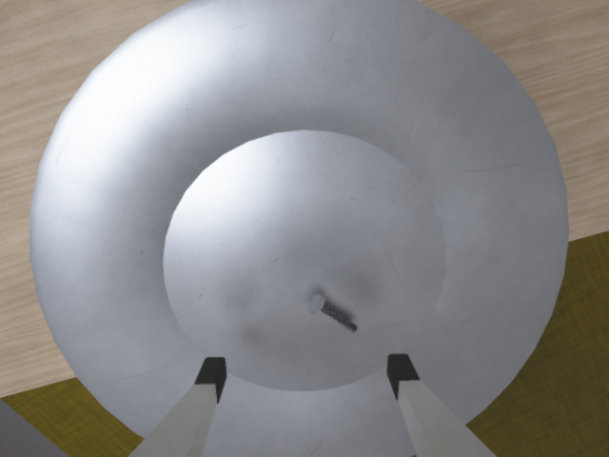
### Give me the depth of point [353, 124]. Measure in cm.
13.8 cm

### What depth would a depth sensor at the camera report for the plate near [291, 206]? Measure in cm.
14.9 cm

### Any idea how far the bolt near [320, 306] is from the plate near [291, 206]? Measure in cm.
4.9 cm

### How far does the bolt near [320, 306] lie from the point of view of this shot? Measure in cm.
15.5 cm

